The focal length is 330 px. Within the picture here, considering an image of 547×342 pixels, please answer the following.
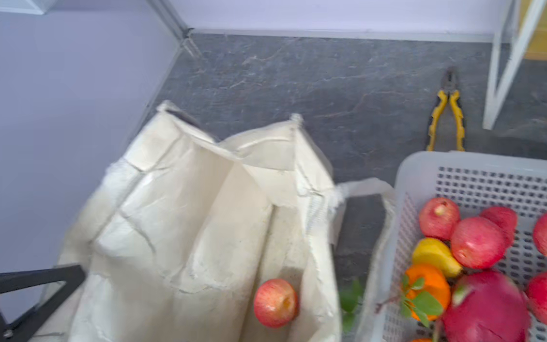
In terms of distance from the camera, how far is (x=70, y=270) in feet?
1.142

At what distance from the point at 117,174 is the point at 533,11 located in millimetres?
462

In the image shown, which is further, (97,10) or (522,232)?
(97,10)

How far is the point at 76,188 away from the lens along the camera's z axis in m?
0.746

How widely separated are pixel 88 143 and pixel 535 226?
81.9 centimetres

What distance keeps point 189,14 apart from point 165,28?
0.071 metres

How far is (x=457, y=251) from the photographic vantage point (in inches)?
14.31

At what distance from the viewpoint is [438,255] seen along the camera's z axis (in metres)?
0.381

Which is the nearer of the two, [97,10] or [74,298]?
[74,298]

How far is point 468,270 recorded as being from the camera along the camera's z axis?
0.373 metres

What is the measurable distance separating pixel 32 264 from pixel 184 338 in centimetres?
41.2

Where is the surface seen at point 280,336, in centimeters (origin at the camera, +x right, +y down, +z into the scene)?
(1.4, 22.1, 46.6)

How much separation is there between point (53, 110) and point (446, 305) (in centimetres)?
74.2

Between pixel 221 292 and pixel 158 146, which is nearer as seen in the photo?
pixel 158 146

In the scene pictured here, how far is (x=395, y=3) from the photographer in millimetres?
607

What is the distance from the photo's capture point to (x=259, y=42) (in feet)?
2.556

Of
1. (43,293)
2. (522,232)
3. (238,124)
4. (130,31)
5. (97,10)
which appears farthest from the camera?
(130,31)

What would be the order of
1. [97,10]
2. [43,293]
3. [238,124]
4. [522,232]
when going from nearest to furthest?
[43,293], [522,232], [238,124], [97,10]

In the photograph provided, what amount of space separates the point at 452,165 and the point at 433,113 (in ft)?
0.524

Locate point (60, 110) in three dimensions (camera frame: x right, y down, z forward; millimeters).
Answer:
(-395, -108, 711)

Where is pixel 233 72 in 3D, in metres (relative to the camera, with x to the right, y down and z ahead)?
(-0.082, -0.208, 0.767)

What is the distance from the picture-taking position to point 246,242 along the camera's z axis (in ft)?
1.675

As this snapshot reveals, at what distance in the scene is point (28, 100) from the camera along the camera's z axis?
2.183 ft
